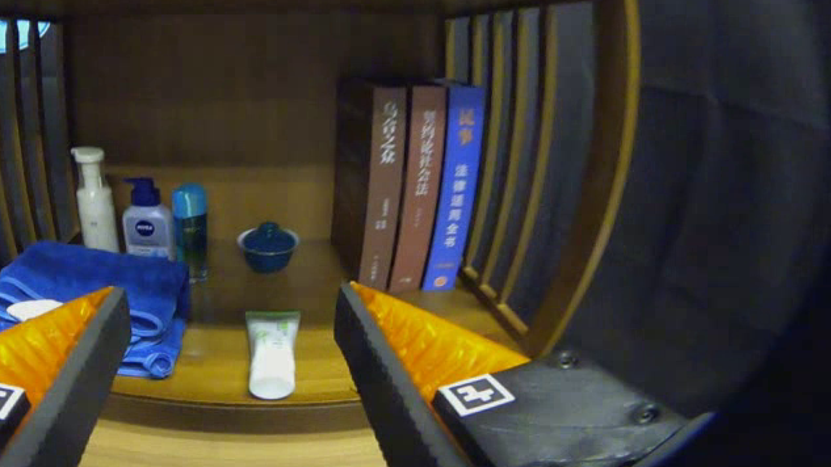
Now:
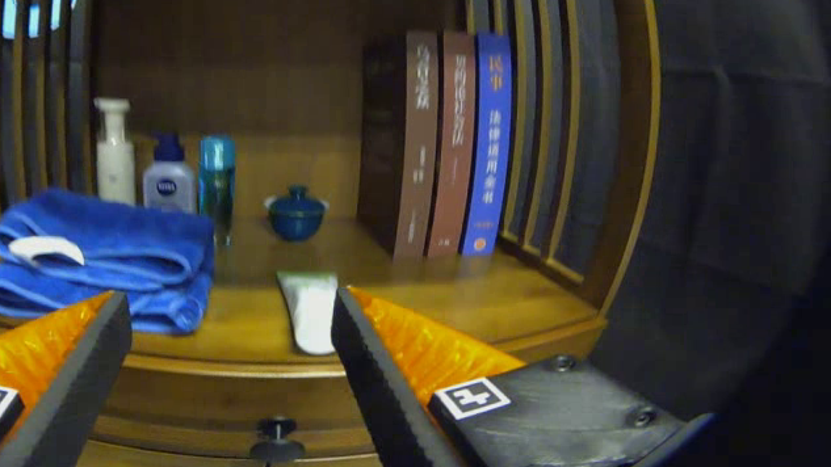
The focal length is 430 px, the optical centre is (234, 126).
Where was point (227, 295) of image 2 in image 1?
[200, 335]
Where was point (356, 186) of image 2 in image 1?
[330, 212]
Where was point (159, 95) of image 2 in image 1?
[135, 128]
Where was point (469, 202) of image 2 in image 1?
[431, 246]
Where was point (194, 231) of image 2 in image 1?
[168, 283]
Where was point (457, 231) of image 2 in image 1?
[418, 271]
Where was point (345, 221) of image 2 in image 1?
[319, 243]
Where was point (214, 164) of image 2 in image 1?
[186, 213]
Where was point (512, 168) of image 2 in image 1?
[477, 210]
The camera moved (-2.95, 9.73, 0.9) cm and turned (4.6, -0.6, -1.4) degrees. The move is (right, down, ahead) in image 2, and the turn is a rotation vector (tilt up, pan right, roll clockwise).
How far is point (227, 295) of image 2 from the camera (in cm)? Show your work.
In image 1: (200, 335)
Lens distortion: too large to triangulate
Depth by eye ≈ 34.0 cm
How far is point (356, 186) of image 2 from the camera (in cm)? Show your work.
In image 1: (330, 212)
Lens distortion: too large to triangulate
Depth by eye ≈ 57.0 cm
